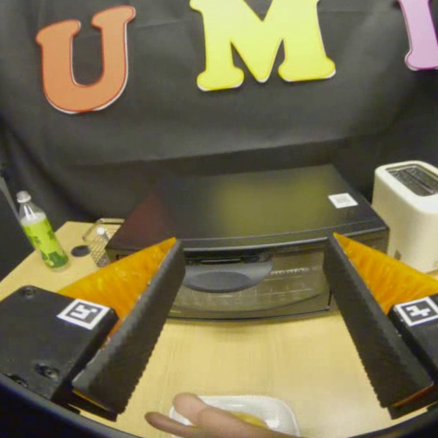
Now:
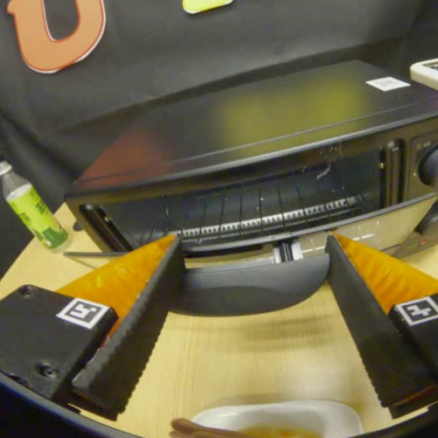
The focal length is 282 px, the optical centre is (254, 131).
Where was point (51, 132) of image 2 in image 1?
[59, 164]
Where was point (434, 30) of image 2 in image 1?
[411, 126]
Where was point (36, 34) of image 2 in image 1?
[60, 73]
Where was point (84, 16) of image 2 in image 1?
[108, 69]
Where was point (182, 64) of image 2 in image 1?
[187, 133]
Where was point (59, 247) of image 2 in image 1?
[59, 268]
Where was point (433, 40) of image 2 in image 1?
[408, 136]
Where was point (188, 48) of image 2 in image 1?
[195, 120]
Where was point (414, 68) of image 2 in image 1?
[378, 171]
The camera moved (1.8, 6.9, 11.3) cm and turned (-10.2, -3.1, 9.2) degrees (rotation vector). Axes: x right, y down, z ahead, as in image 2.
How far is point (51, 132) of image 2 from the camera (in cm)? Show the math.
Same point in image 1: (59, 164)
Lens distortion: too large to triangulate
Depth ≈ 56.4 cm
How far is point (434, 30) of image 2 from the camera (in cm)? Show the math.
Same point in image 1: (411, 126)
Lens distortion: too large to triangulate
Depth ≈ 53.6 cm
